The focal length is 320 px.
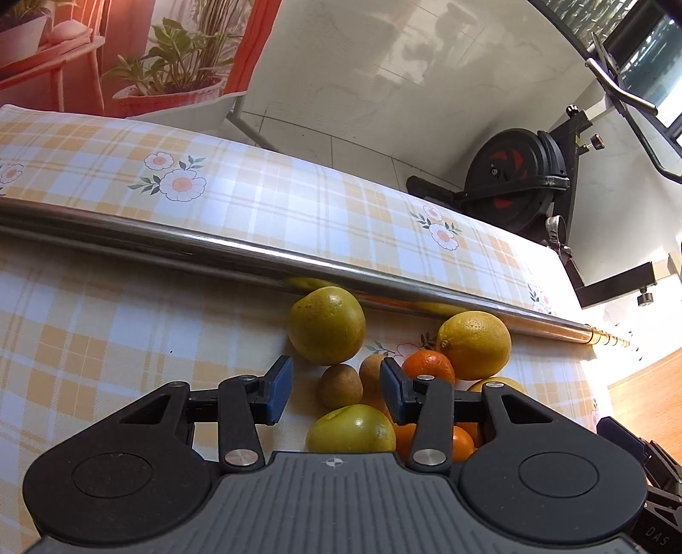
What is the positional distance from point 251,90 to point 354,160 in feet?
1.694

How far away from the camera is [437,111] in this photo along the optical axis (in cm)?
115.9

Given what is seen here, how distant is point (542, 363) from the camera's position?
11.90 inches

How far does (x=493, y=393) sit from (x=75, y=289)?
0.744 ft

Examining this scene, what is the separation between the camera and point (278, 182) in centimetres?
27.9

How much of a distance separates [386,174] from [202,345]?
1.264 metres

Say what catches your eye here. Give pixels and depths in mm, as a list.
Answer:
- kiwi (341, 385): 180 mm

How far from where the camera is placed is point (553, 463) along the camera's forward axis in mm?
49

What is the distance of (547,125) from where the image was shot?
110.0 centimetres

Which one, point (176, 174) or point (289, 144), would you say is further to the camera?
point (289, 144)

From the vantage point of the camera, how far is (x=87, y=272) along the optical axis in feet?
0.532

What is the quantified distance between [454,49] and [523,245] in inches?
38.58

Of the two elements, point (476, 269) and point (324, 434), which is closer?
point (324, 434)

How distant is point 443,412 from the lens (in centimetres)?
7.9

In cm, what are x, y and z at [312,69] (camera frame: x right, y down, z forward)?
(-8.8, -82.4, 99.0)

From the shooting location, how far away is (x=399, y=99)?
111.8 cm

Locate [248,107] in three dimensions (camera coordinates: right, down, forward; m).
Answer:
(-0.352, -0.732, 1.103)

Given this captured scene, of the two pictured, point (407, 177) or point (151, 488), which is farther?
point (407, 177)
